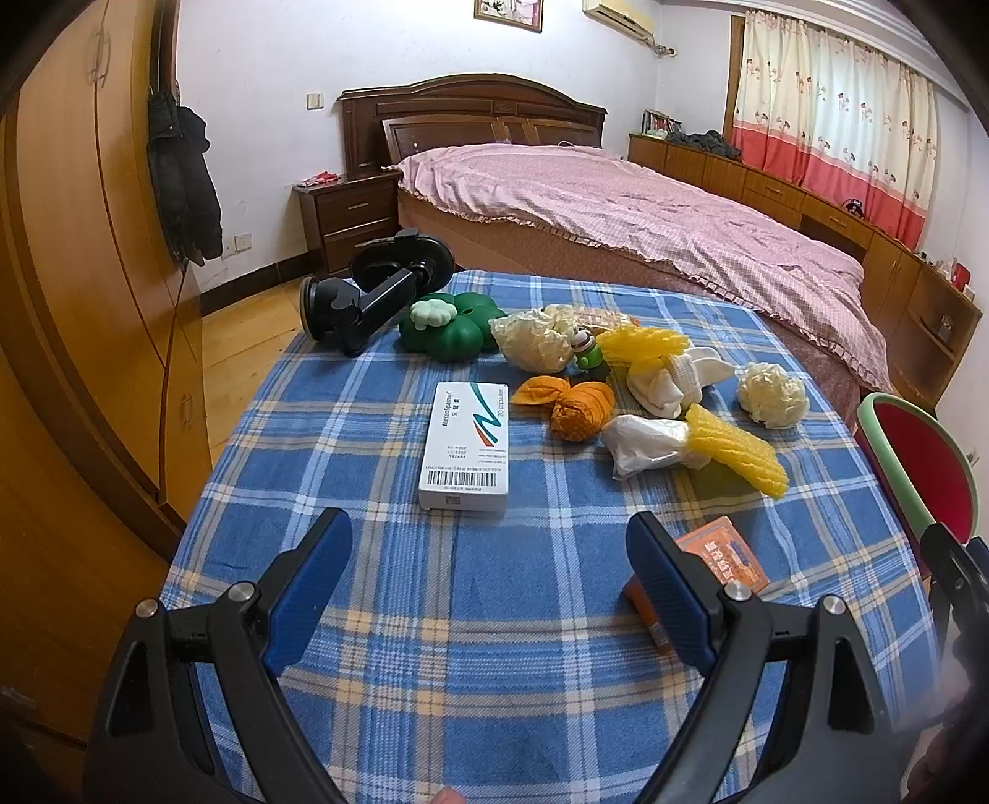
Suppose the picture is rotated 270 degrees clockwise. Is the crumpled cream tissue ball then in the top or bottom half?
Top.
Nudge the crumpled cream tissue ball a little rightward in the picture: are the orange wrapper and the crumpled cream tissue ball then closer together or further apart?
Further apart.
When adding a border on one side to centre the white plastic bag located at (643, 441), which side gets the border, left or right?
Right.
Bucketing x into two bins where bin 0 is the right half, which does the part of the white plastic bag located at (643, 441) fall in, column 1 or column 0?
Column 0.
